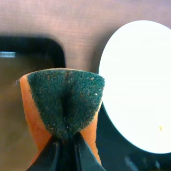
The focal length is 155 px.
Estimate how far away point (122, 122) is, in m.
0.199
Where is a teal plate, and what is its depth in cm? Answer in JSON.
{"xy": [150, 86], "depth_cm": 23.9}
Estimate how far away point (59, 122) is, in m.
0.086
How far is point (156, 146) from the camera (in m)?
0.207
